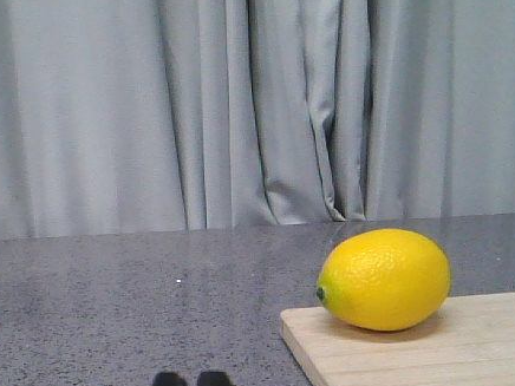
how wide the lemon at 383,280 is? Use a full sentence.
The lemon at 383,280 is roughly 81 mm across.

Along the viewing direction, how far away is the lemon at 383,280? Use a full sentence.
The depth of the lemon at 383,280 is 352 mm.

